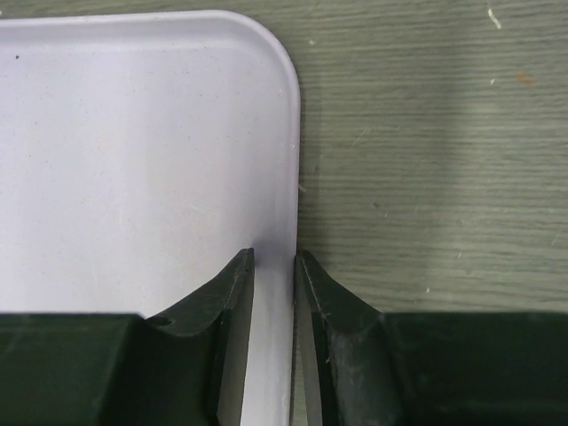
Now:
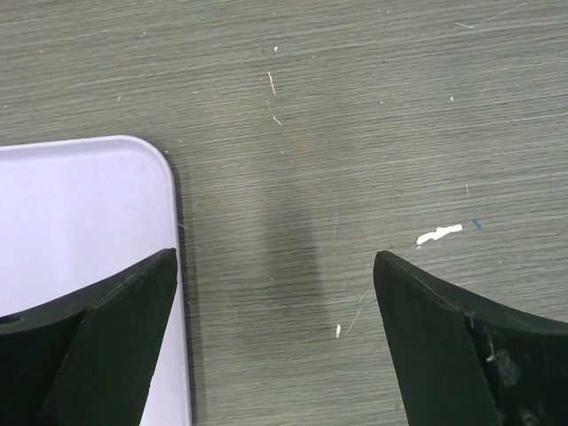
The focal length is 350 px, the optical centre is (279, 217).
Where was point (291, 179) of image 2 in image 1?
[497, 133]
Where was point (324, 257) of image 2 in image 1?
[524, 272]
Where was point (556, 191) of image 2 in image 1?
out of view
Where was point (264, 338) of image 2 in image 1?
hidden
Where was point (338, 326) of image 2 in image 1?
hidden
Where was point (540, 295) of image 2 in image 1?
out of view
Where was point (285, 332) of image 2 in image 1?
hidden
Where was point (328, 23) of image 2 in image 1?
out of view
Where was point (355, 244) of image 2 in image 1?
out of view
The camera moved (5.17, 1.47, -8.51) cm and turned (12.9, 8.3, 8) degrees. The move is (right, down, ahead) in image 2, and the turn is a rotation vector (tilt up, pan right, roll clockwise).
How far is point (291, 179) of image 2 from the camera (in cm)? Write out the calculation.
Match in image 1: (497, 133)
Lens distortion: small
Without the rotation = (497, 133) rotated by (-12.9, -8.3, -8) degrees = (419, 193)
Disparity in x = 419 - 291 = 128 px
Pixels from centre = 419 - 279 = 140 px
Depth = (focal length × move right - pixels from centre × move ahead) / disparity = (350 × 5.17 - 140 × (-8.51)) / 128 = (1809.5 - (-1191.4)) / 128 = 3000.9 / 128 = 23.4 cm
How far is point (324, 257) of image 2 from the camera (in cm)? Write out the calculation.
Match in image 1: (524, 272)
Lens distortion: small
Without the rotation = (524, 272) rotated by (-12.9, -8.3, -8) degrees = (475, 317)
Disparity in x = 475 - 324 = 151 px
Pixels from centre = 475 - 279 = 196 px
Depth = (focal length × move right - pixels from centre × move ahead) / disparity = (350 × 5.17 - 196 × (-8.51)) / 151 = (1809.5 - (-1667.96)) / 151 = 3477.46 / 151 = 23.0 cm
